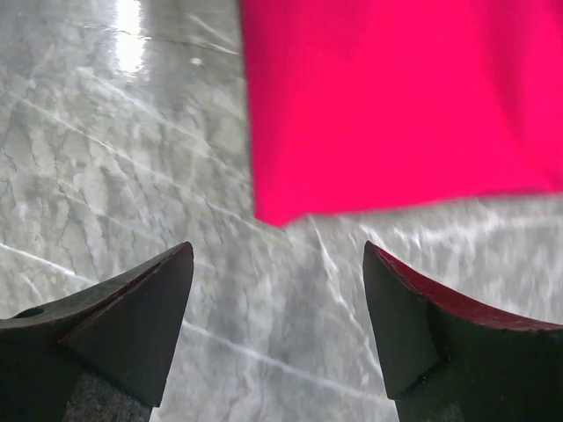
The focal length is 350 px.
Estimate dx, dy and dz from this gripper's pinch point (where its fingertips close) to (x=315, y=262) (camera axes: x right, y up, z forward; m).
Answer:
(0.022, -0.015, 0.067)

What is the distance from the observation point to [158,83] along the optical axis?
0.601 feet

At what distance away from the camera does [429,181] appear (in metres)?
0.208

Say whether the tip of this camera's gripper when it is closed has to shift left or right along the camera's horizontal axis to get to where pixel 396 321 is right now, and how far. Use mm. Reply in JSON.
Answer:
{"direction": "right", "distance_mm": 37}

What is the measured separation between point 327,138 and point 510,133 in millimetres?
113

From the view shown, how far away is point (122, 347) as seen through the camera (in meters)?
0.087

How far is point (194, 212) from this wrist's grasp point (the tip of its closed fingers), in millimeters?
72

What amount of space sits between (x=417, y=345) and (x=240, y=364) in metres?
0.168

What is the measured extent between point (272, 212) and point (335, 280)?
0.205ft

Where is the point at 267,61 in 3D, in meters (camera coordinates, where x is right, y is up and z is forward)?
(-0.011, 0.079, 0.184)

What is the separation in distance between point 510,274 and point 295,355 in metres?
0.159

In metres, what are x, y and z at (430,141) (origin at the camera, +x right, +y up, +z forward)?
(0.084, 0.040, 0.203)

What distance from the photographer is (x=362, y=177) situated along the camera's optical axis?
20.2cm

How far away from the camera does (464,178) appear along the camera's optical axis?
21.0 cm

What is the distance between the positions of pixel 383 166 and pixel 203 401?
0.191 meters

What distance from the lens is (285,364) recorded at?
23.0 cm

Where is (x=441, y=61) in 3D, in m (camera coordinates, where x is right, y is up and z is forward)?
(0.087, 0.084, 0.195)

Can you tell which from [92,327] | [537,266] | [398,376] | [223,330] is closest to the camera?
[92,327]

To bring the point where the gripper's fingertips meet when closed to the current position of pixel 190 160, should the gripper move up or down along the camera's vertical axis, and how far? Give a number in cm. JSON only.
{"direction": "up", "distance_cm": 4.6}

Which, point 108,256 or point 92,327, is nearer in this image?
point 92,327

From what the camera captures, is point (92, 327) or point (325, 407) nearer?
point (92, 327)

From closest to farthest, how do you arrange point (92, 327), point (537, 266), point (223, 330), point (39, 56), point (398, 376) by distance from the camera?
1. point (92, 327)
2. point (398, 376)
3. point (39, 56)
4. point (223, 330)
5. point (537, 266)

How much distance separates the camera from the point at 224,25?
0.181m

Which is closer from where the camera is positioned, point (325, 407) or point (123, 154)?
point (123, 154)

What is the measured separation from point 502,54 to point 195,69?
0.175m

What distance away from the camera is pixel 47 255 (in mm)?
194

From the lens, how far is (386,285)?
0.367 feet
